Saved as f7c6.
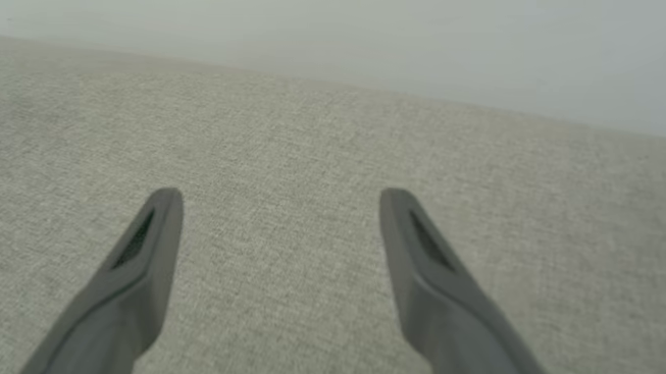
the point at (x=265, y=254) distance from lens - 17.9 centimetres
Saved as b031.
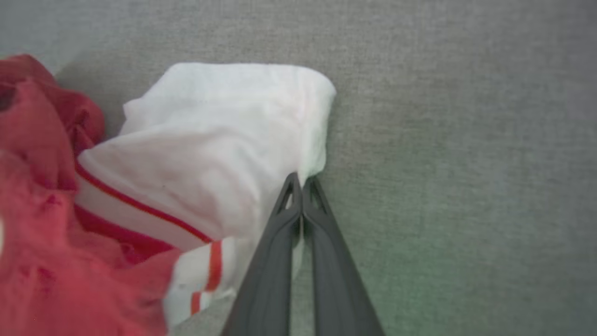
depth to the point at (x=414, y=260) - 9.5 centimetres
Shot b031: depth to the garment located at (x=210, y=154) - 11.0 centimetres
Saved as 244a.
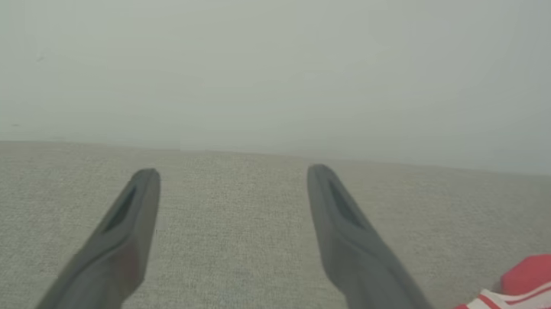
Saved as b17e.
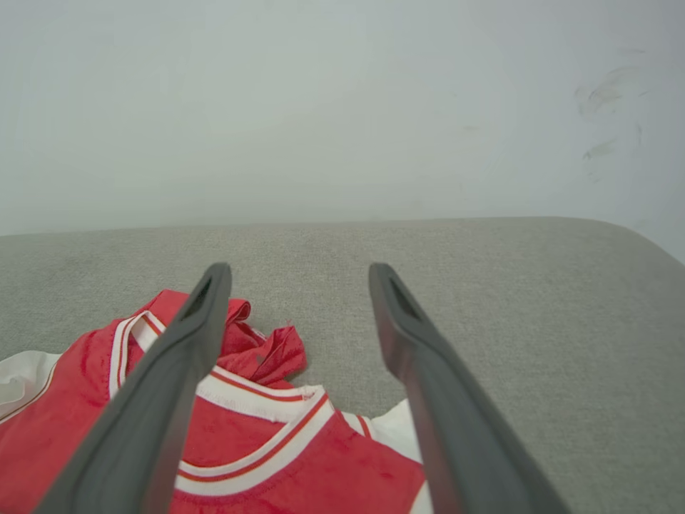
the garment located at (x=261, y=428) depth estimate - 20.5 centimetres
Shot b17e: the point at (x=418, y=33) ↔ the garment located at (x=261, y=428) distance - 52.7 centimetres
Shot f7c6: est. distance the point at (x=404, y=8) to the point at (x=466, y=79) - 8.1 centimetres
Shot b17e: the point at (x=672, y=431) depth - 23.9 centimetres
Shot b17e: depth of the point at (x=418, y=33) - 49.1 centimetres
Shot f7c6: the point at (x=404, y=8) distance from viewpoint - 41.8 centimetres
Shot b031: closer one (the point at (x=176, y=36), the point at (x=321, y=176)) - the point at (x=321, y=176)
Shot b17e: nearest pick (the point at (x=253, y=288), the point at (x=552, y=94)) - the point at (x=253, y=288)
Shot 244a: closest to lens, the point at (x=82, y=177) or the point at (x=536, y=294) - the point at (x=536, y=294)
